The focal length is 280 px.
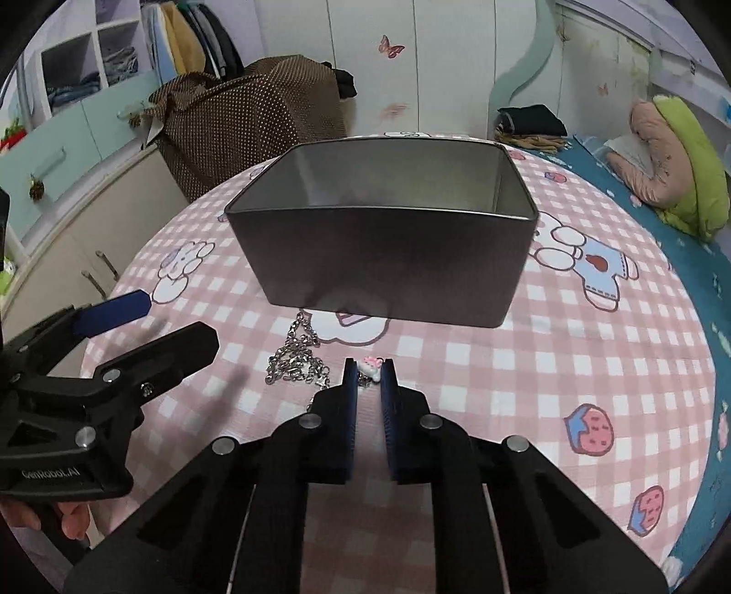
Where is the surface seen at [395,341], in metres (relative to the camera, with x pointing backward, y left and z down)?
(-0.141, -0.015, 0.022)

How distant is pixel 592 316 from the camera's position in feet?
0.43

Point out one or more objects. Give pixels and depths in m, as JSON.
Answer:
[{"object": "small pink charm", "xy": [371, 366], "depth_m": 0.133}, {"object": "checked table", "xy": [571, 366], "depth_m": 0.115}]

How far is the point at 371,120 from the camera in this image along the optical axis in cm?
124.4

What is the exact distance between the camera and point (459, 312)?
136 millimetres

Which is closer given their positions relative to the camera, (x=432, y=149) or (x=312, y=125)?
(x=432, y=149)

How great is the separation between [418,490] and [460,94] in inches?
60.45

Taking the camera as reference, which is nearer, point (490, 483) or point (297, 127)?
point (490, 483)

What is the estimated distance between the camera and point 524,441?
0.210 ft

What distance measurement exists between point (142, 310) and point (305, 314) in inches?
4.49

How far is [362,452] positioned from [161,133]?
1.03m

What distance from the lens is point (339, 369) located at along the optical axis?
0.14 metres

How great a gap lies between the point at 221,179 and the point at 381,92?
0.91 meters

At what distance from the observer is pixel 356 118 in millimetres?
1242

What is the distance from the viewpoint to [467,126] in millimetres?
1206

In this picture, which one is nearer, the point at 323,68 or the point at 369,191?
the point at 369,191

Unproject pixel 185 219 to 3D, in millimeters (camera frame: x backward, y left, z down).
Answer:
(-280, 216, -94)

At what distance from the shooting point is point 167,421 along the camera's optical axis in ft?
0.39
